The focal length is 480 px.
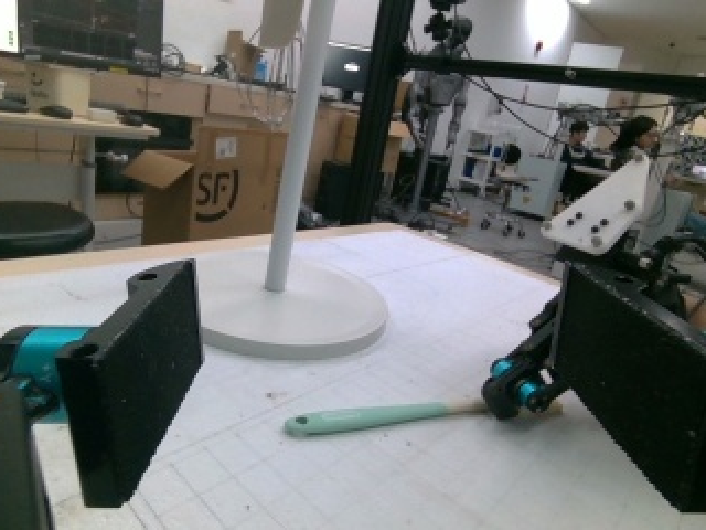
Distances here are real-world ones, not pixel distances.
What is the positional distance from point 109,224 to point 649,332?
288.1 centimetres

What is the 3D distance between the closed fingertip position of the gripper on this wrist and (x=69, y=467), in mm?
191

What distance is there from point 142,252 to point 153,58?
168.5cm

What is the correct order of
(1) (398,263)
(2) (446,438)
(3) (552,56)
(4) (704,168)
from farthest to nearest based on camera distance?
(3) (552,56), (4) (704,168), (1) (398,263), (2) (446,438)

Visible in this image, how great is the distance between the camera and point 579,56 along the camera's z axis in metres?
4.813

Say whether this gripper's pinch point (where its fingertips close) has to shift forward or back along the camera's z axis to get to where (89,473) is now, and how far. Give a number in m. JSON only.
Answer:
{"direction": "back", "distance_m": 0.048}

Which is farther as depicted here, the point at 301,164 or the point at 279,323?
the point at 301,164

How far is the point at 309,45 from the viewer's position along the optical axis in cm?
37.0

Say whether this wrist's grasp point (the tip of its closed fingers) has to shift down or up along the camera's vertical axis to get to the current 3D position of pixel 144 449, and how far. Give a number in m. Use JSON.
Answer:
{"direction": "down", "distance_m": 0.022}

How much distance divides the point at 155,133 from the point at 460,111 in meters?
3.026

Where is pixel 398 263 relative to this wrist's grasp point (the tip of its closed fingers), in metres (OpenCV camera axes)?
(0.053, -0.009, 0.505)

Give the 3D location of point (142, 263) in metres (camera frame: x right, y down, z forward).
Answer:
(-0.208, -0.001, 0.462)

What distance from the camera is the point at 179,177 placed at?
1.728 metres

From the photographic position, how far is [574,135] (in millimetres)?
4672

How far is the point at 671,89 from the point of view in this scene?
41.12 inches

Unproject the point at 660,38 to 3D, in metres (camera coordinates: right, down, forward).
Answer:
(2.980, -2.196, 4.749)

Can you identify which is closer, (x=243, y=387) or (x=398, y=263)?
(x=243, y=387)

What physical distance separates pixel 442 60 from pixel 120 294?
124.4 cm

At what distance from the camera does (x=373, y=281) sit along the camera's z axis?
53.5 centimetres

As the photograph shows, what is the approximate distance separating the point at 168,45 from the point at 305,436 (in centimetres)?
322.7

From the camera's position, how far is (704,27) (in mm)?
4546

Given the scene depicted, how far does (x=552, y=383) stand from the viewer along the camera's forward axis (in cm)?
30.6

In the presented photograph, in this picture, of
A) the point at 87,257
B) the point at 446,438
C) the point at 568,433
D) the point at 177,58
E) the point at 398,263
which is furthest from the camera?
the point at 177,58

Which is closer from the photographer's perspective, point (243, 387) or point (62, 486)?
point (62, 486)

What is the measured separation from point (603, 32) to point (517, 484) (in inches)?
229.52

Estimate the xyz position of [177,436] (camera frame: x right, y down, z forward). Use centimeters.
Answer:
(-9.3, 9.1, 24.9)

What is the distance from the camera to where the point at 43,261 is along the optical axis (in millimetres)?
422
